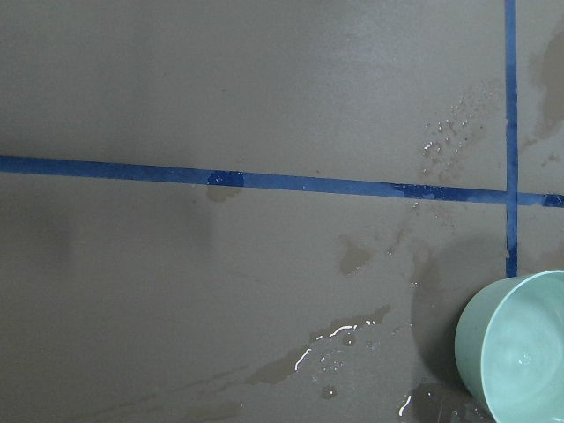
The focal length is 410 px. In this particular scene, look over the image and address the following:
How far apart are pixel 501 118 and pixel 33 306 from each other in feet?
1.14

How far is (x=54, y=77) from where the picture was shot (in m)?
0.25

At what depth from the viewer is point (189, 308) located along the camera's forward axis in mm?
259

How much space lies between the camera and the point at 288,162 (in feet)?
0.91

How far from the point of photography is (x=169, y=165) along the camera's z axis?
260 millimetres

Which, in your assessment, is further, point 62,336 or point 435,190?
point 435,190

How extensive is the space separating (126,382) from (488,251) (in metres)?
0.27

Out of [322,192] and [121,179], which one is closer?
[121,179]

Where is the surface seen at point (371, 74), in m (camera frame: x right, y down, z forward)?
(0.064, -0.100, 0.293)

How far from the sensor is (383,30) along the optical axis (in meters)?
0.30

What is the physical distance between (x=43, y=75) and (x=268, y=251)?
17.5cm

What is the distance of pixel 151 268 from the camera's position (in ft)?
0.84

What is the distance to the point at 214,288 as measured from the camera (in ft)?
0.86

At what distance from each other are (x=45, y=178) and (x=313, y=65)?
0.19 m

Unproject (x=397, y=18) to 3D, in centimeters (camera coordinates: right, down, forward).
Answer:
(8.4, -14.3, 30.0)

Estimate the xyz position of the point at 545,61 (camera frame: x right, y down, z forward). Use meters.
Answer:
(0.211, -0.123, 0.328)

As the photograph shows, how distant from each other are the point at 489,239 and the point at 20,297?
1.044ft

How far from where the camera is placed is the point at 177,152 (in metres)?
0.26

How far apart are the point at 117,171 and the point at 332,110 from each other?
14.8 cm

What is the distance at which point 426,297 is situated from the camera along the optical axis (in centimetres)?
29.6
